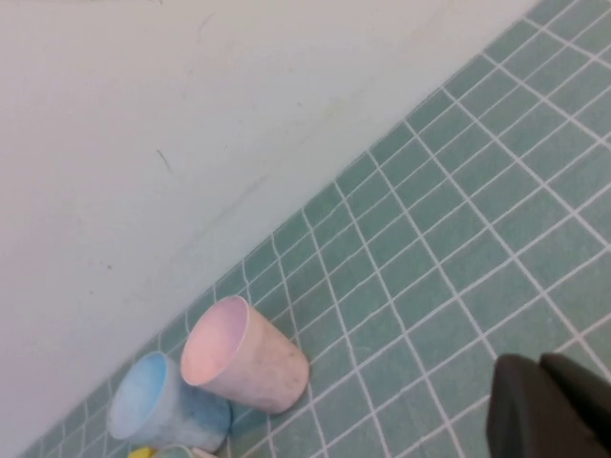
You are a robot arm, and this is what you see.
Question: Depth to the surface at [487, 44], please.
[A] 21 inches
[B] 11 inches
Answer: A

Question: In terms of depth, which comes first from the camera: the surface at [410, 223] or the surface at [58, 203]?
[A] the surface at [58, 203]
[B] the surface at [410, 223]
Answer: B

Question: From the camera's viewpoint, is the pink cup @ [242, 356] closer in than the surface at [146, 16]?
[A] Yes
[B] No
Answer: A

Question: Find the depth of the light blue cup @ [163, 405].
[A] 18 inches
[B] 10 inches
[C] 6 inches
Answer: A

